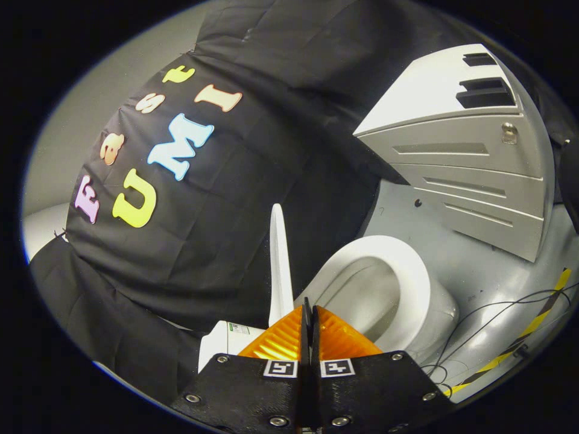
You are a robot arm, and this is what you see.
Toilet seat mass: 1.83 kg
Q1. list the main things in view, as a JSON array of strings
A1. ["toilet", "drawer cabinet", "colored letters", "black cloth", "gripper fingers", "square markers", "cables", "yellow and black tape"]

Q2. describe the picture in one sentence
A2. A fisheye view over a gripper with orange fingers shows a white toilet, a light drawer cabinet and colored letters on a black cloth backdrop.

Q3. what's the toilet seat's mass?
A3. The toilet seat's mass is 1.83 kg.

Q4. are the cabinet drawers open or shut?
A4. All shut

Q5. Relative to the camera, is the point at pixel x=224, y=343 farther off than the grey drawer cabinet at pixel x=458, y=162? Answer in JSON.
A5. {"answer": true}

